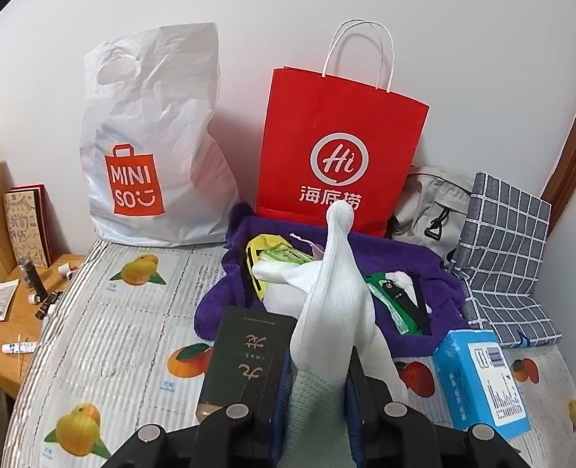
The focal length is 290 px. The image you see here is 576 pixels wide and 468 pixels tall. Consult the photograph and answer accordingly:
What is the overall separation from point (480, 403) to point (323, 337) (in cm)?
26.6

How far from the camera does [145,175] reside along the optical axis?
331 mm

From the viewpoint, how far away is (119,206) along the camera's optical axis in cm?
36.5

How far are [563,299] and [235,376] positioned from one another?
2.557 ft

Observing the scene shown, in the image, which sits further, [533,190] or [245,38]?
[533,190]

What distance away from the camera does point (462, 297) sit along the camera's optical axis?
399mm

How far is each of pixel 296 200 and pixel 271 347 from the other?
260mm

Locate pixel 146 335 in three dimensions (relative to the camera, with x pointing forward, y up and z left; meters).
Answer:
(0.306, -0.115, 0.173)

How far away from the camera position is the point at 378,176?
430mm

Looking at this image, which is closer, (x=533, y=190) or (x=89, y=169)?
(x=89, y=169)

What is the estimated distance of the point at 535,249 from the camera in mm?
447

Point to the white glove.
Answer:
(336,313)

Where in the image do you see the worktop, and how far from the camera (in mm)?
[97, 332], 294 mm

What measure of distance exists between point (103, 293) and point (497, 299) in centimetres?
67.1

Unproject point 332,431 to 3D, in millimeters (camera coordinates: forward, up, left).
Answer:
(83, -68, -14)

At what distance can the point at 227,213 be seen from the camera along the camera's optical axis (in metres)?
0.450

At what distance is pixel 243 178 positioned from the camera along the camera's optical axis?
55.9cm

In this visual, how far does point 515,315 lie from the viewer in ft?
1.323

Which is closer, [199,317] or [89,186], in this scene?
[199,317]
